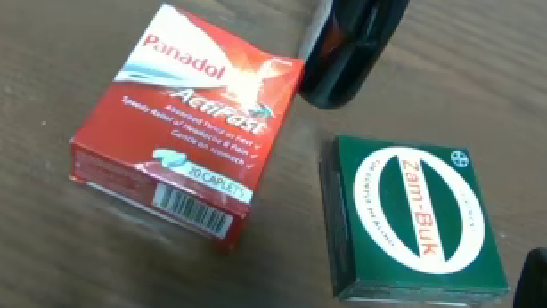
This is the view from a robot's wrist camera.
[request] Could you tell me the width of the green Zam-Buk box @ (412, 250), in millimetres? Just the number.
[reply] 65
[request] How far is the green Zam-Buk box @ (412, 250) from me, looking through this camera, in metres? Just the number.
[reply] 0.220
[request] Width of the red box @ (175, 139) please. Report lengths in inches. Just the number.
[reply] 2.7
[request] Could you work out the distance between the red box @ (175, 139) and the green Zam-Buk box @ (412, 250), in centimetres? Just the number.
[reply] 10.0
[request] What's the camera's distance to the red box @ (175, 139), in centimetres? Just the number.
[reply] 22.3
